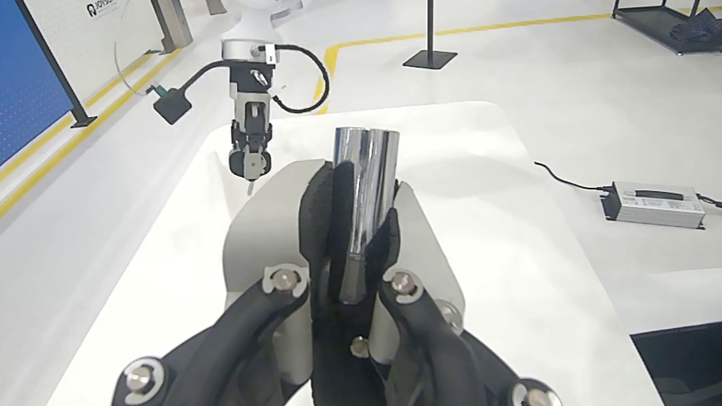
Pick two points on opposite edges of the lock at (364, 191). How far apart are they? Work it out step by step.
True size ≈ 4.8 cm
Endpoints: (360, 301), (367, 128)
Apparent size = √((367 - 360)² + (301 - 128)²) = 173 px
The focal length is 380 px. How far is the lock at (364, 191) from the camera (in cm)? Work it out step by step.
Distance from the camera = focal length × true size / apparent size = 380 × 4.8 / 173 = 10.5 cm
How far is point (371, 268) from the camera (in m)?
0.104
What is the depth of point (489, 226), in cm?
49.4
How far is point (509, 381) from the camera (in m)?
0.076
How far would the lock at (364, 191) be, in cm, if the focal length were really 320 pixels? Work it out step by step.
Distance from the camera = focal length × true size / apparent size = 320 × 4.8 / 173 = 8.9 cm
